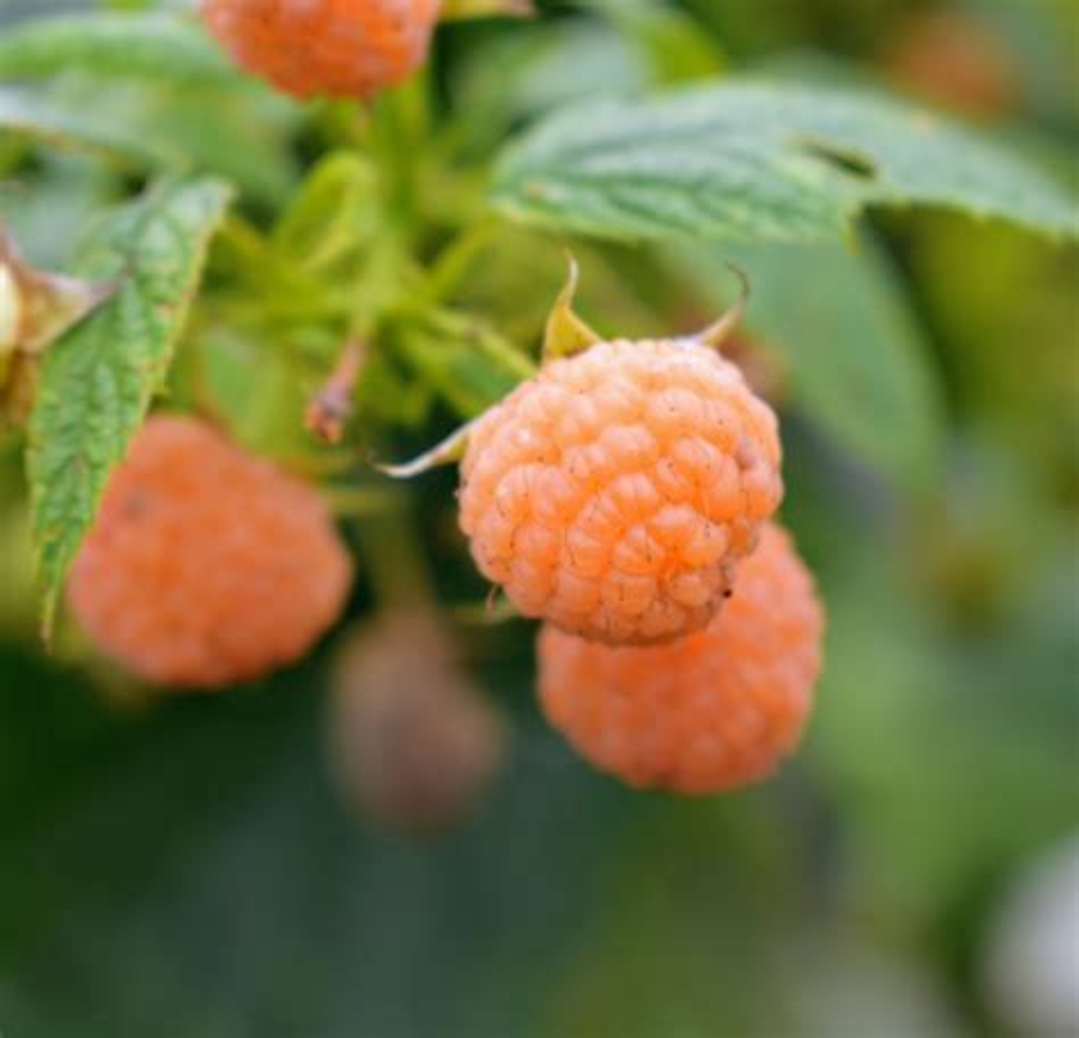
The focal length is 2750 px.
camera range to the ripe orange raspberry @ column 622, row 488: 15.3 cm.
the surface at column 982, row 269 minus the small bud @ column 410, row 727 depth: 6.7 cm.
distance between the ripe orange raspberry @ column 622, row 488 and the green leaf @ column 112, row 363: 3.3 cm.
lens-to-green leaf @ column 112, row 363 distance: 16.4 cm.
